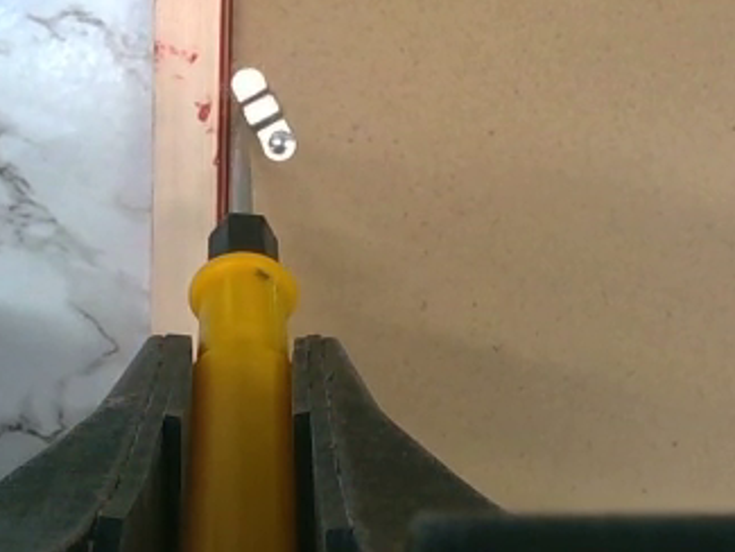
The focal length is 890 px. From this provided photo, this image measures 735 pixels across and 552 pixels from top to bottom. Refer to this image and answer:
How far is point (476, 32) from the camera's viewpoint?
0.684 feet

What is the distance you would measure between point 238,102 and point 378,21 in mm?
38

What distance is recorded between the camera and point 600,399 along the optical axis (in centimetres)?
21.5

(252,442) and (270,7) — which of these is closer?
(252,442)

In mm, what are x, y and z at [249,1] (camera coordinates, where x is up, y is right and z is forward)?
(66, -28, 209)

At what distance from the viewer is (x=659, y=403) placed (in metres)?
0.214

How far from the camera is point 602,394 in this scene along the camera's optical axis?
0.704 feet

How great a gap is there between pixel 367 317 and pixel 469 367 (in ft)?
0.088

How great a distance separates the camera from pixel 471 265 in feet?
0.700

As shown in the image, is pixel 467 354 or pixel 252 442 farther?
pixel 467 354

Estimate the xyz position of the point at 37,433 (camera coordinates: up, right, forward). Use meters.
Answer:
(-0.041, -0.087, 0.228)

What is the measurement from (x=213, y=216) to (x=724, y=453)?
0.132m

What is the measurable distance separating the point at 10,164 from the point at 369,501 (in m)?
0.174

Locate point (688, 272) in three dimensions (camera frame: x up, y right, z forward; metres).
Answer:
(0.001, 0.074, 0.212)

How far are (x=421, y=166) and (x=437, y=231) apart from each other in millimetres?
16

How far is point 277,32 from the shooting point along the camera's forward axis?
210mm

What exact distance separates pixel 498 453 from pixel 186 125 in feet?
0.354

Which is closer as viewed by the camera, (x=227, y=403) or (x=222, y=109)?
(x=227, y=403)

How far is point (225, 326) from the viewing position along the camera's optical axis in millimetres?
135

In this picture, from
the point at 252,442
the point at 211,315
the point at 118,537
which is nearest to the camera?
the point at 118,537

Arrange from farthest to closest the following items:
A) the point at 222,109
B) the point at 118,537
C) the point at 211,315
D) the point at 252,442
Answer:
1. the point at 222,109
2. the point at 211,315
3. the point at 252,442
4. the point at 118,537

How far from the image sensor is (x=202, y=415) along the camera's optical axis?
12.0 cm

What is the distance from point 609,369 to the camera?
0.214 meters
